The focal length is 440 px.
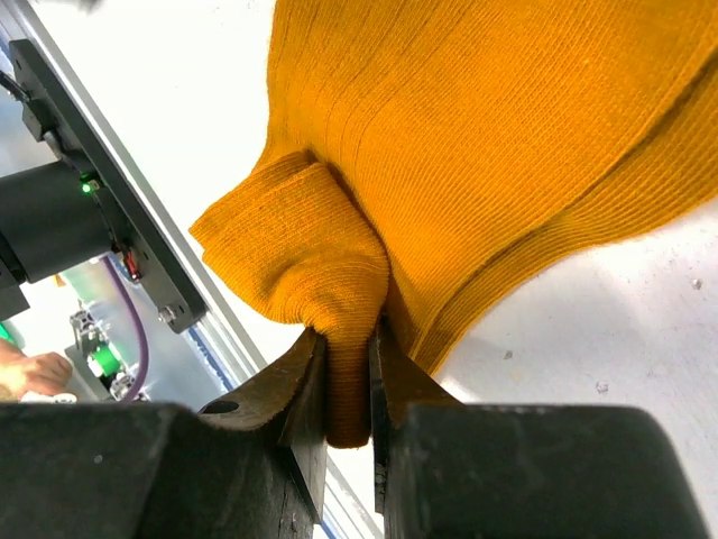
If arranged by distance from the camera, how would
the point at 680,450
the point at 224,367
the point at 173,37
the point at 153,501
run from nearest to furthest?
the point at 153,501
the point at 680,450
the point at 173,37
the point at 224,367

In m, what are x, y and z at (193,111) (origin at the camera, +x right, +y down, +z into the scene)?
(-0.070, -0.063, 0.177)

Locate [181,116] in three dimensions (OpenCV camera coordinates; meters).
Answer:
(-0.079, -0.064, 0.185)

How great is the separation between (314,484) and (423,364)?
7.0cm

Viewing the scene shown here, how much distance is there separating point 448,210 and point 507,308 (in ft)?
0.10

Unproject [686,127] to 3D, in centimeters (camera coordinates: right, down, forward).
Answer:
(4.9, -2.2, 6.8)

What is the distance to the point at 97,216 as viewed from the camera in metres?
0.27

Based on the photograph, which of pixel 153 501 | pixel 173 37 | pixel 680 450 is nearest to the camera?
pixel 153 501

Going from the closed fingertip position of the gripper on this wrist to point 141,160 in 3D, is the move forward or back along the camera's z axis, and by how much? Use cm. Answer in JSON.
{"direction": "forward", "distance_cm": 9.0}

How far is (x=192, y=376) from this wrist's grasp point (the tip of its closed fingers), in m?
0.29

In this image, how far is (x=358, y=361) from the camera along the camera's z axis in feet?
0.33

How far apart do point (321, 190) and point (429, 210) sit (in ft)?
0.10

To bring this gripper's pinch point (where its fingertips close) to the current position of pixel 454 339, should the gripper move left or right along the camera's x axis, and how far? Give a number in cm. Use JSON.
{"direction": "right", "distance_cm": 3.0}

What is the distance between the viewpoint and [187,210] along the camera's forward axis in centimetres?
22.9

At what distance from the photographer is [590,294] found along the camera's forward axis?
0.10 metres

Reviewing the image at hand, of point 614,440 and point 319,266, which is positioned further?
point 319,266

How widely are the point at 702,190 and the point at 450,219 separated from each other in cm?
4.8

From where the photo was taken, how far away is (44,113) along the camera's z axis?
274 mm

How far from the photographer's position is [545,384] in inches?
4.62

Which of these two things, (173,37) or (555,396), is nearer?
(555,396)

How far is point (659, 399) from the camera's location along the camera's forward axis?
9.7 centimetres

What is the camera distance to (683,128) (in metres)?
0.07

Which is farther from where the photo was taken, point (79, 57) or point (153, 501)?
point (79, 57)

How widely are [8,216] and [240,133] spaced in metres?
0.17

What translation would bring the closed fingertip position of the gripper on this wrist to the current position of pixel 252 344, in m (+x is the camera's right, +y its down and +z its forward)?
(-0.061, 0.026, 0.106)

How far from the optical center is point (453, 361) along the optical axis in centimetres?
13.9

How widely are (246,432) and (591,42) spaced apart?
0.08m
